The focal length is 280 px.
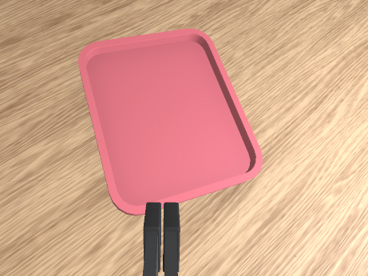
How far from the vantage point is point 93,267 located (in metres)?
0.228

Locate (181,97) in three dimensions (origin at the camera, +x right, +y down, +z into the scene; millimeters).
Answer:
(-3, -43, 295)

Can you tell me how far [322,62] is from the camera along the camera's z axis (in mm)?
363

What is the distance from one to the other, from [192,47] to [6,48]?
0.653 ft

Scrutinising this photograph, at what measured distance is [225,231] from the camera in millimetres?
263

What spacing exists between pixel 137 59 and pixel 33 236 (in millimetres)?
195

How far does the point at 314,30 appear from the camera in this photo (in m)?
0.379

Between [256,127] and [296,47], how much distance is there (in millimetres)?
135

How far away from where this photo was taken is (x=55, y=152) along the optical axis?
24.9 centimetres

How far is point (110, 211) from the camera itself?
0.802 ft

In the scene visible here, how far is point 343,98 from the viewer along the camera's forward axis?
349 millimetres

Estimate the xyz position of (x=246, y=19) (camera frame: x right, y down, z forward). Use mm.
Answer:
(80, -154, 359)

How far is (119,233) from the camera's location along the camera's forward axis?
9.47 inches

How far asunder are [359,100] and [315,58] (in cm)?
7.3
